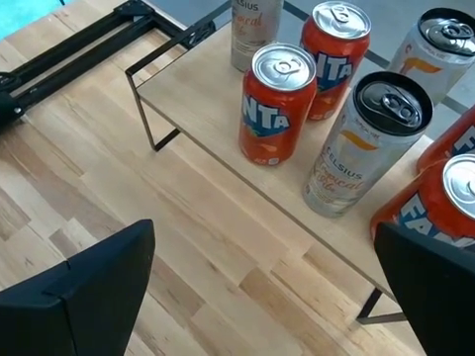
Which side of the white can at (259,15) needs a block so the red can at (336,29) can't slide sideways into it, left or right, from the camera's view? Answer: Right.
For a person facing the camera, which one is on their left, the red can at (336,29) or the white can at (259,15)? Answer: The red can.
